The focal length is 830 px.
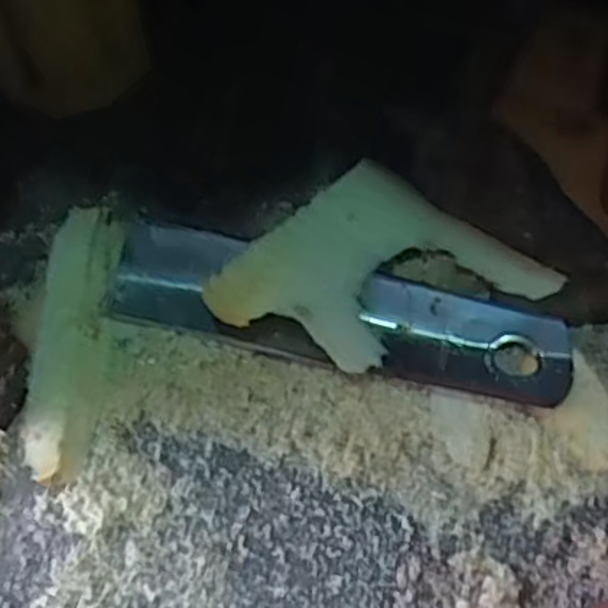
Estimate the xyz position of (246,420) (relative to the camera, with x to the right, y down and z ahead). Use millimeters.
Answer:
(-36, 74, 536)

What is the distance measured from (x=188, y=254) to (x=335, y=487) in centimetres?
18.2

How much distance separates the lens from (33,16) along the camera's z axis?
0.583 m

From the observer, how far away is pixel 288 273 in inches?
21.10

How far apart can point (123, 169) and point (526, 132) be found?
306 millimetres

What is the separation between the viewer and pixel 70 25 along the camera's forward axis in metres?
0.595

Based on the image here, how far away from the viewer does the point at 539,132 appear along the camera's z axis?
614mm

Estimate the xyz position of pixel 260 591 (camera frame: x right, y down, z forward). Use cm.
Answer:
(-2.4, 16.6, 49.0)

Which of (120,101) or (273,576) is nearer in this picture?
(273,576)

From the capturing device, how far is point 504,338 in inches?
21.57

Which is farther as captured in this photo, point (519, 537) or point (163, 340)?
point (163, 340)

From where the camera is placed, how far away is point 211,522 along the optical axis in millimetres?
510

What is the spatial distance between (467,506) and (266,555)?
12.5 cm

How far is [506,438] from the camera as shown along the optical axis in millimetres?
519

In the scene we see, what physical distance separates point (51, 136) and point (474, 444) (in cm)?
37.7

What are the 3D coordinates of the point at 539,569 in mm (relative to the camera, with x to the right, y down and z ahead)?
(141, 159, 491)

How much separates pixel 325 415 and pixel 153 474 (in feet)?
0.366

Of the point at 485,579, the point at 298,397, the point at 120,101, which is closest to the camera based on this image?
the point at 485,579

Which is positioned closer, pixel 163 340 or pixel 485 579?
pixel 485 579

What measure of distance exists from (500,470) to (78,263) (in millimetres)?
310

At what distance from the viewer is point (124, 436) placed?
53.3 cm

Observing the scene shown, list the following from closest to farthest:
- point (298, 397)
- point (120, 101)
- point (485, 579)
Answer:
point (485, 579) → point (298, 397) → point (120, 101)

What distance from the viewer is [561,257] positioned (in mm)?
570
